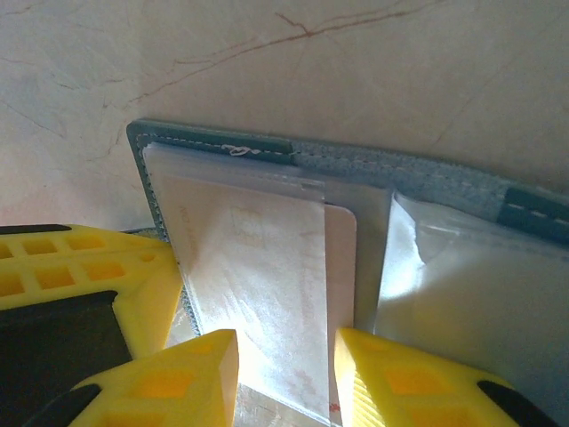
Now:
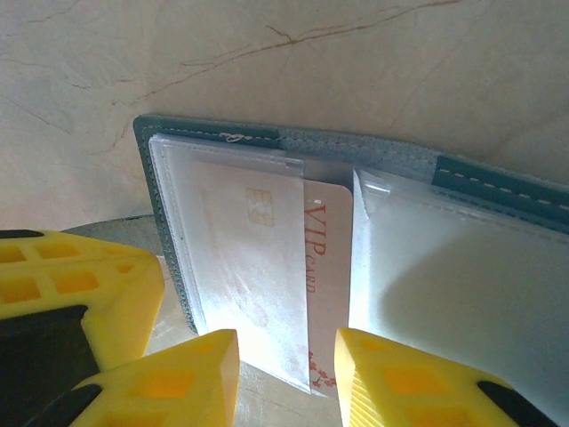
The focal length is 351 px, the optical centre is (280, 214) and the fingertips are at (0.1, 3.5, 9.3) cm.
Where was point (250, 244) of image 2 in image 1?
[259, 269]
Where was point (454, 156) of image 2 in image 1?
[532, 188]
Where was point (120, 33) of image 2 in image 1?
[105, 25]
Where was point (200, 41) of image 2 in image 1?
[195, 34]
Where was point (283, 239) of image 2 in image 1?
[298, 268]
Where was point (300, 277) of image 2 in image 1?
[318, 309]
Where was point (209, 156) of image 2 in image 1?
[210, 171]
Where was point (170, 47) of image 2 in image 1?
[161, 41]
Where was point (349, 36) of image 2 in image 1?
[384, 25]
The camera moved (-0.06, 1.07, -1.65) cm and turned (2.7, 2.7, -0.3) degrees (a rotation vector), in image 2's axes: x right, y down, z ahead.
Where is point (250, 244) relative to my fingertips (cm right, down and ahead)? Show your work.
Match in image 1: (259, 269)
Lens distortion: small
Without the rotation = (259, 269) rotated by (-2.7, -2.7, 0.3) degrees = (242, 286)
Disparity in y = 286 - 244 = 42 px
Pixels from centre = 286 - 214 = 72 px
Depth = (focal length * move down - pixels from centre * move ahead) / disparity = (351 * 1.07 - 72 * (-1.65)) / 42 = (375.57 - (-118.8)) / 42 = 494.37 / 42 = 11.8 cm
Right of the camera = (x - centre x) * depth / focal length = (250 - 280) * 11.8 / 351 = -1.0 cm
Down from the camera = (y - centre y) * depth / focal length = (244 - 214) * 11.8 / 351 = 1.0 cm
From the fingertips = (right, down, depth) - fingertips = (-1.0, 1.0, 11.8) - (0.1, 3.5, 9.3) = (-1.1, -2.5, 2.5) cm
If I closed now, would that point be between the fingertips? no
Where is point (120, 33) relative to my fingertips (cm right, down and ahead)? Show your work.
Match in image 1: (105, 25)
Lens distortion: small
Without the rotation = (105, 25) rotated by (-2.7, -2.7, 0.3) degrees = (89, 41)
Disparity in x = 89 - 120 = -31 px
Pixels from centre = 89 - 280 = -191 px
Depth = (focal length * move right - pixels from centre * move ahead) / disparity = (351 * (-0.06) - (-191) * (-1.65)) / (-31) = (-21.06 - 315.15) / (-31) = -336.21 / (-31) = 10.8 cm
Right of the camera ~ -5.0 cm
Down from the camera ~ -5.7 cm
From the fingertips = (right, down, depth) - fingertips = (-5.0, -5.7, 10.8) - (0.1, 3.5, 9.3) = (-5.1, -9.2, 1.5) cm
If I closed now, would that point be between the fingertips? no
